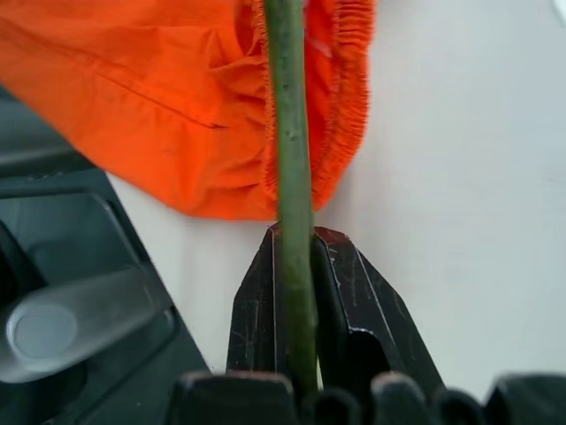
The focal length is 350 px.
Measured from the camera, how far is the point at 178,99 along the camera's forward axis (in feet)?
0.689

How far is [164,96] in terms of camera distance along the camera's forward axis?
0.696ft

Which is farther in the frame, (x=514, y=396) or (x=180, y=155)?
(x=180, y=155)

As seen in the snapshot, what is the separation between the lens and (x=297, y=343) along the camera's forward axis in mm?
61

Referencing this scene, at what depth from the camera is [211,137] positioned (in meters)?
0.219

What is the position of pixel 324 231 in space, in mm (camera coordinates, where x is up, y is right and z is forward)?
(-4, 10, 77)

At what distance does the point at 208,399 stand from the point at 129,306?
0.447m

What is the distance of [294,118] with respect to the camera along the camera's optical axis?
0.070 m

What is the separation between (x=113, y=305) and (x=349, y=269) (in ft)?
1.400

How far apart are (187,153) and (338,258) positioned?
0.551 ft

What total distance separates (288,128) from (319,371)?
0.157ft

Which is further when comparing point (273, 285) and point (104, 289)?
point (104, 289)

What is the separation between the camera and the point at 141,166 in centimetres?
22.7

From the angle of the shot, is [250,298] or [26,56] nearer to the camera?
[250,298]

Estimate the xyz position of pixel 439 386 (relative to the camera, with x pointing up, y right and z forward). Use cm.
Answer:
(-2.8, 2.6, 5.6)

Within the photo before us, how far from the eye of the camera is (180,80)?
0.221 metres

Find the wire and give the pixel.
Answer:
(287,133)

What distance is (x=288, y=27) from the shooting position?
0.229 feet
